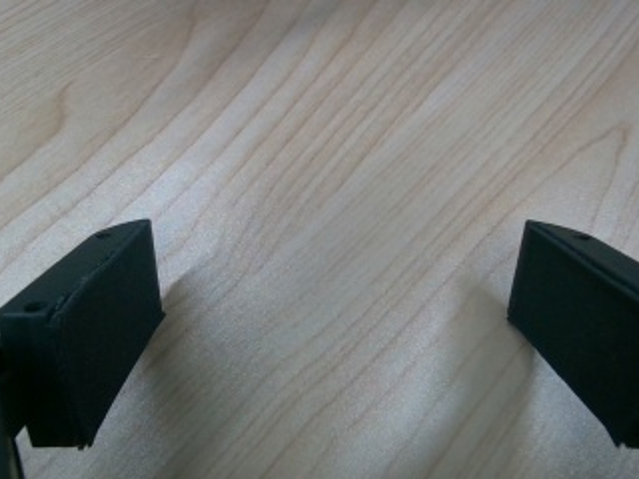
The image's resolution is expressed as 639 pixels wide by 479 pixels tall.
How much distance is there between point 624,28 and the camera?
14.9 centimetres

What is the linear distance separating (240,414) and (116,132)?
0.085 metres

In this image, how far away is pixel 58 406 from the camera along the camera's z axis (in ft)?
0.196

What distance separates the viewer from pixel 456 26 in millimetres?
147

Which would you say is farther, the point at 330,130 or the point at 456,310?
the point at 330,130

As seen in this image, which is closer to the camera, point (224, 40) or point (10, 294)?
point (10, 294)

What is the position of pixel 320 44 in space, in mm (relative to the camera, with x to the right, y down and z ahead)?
(0, -63, 140)

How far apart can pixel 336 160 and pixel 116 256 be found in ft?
0.219

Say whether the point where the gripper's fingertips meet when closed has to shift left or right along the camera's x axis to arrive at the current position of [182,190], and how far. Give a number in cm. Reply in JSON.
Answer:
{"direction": "left", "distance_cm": 4.1}

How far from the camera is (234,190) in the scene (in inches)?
4.52

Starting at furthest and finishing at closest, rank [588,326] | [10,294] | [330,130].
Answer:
[330,130]
[10,294]
[588,326]

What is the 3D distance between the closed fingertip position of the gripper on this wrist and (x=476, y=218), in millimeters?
38

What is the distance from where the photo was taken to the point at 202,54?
136mm

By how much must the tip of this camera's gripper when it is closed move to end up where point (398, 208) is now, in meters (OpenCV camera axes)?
(0.016, -0.016, 0.001)

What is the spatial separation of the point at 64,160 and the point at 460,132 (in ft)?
0.367

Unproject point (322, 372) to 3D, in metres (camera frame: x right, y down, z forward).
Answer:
(0.001, 0.029, 0.095)

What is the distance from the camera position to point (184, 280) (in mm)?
103

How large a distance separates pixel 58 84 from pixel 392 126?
102mm

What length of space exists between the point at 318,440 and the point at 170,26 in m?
0.133

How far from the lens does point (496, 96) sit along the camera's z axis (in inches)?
5.24

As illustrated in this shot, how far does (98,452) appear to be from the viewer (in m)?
0.086

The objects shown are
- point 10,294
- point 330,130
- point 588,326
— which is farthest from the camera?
point 330,130

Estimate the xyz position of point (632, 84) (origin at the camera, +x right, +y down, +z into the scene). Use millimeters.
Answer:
(97, -48, 138)

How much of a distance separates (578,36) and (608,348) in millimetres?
121

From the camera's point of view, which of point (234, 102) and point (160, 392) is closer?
point (160, 392)

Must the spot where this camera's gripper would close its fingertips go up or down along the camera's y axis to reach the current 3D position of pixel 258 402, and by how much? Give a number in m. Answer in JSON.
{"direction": "down", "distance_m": 0.027}

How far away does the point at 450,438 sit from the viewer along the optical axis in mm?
91
